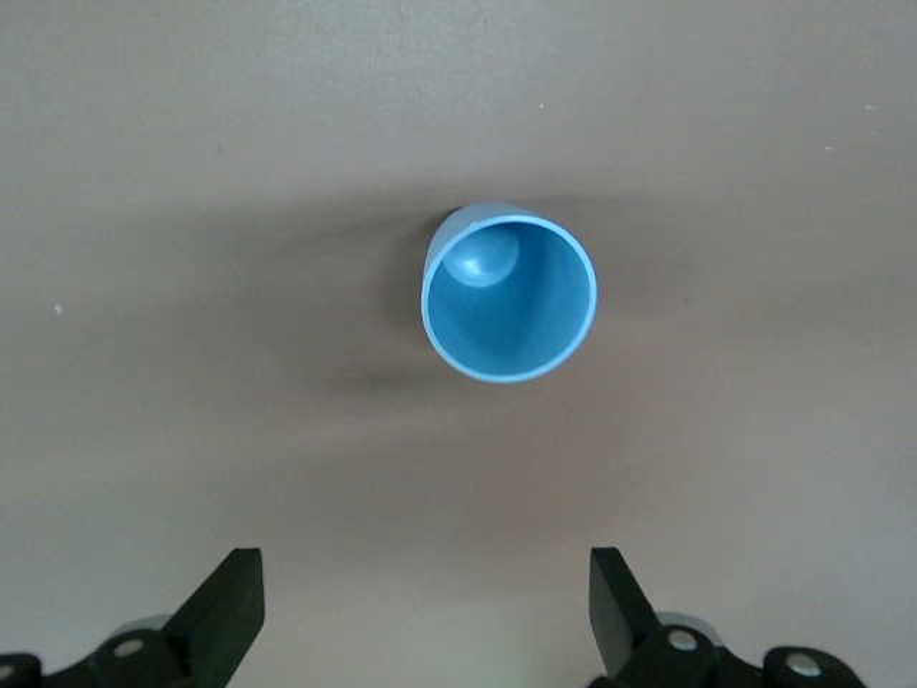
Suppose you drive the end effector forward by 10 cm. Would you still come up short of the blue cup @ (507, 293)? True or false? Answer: True.
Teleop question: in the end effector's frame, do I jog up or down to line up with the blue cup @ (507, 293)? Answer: Up.
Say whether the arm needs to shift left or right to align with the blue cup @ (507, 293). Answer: Right.
